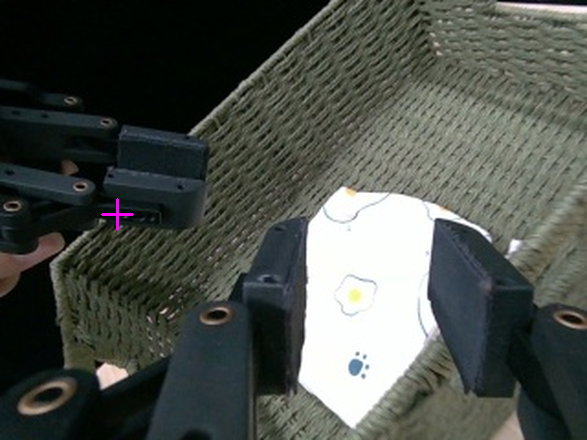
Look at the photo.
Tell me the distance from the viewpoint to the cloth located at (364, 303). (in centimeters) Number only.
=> 27.0
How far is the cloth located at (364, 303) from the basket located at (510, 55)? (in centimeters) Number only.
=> 24.1
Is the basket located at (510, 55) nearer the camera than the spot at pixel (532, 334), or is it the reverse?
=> spot at pixel (532, 334)
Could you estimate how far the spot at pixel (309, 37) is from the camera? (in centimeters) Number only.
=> 33.0
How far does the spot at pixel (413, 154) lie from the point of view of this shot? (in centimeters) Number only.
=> 34.6
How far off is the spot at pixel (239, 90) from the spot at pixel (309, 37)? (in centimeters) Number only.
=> 7.4
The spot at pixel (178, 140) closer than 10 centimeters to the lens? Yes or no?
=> No
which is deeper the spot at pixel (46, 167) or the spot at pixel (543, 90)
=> spot at pixel (543, 90)
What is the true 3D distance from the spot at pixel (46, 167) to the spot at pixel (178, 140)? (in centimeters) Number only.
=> 6.6
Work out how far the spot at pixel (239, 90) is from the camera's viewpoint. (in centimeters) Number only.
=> 32.3
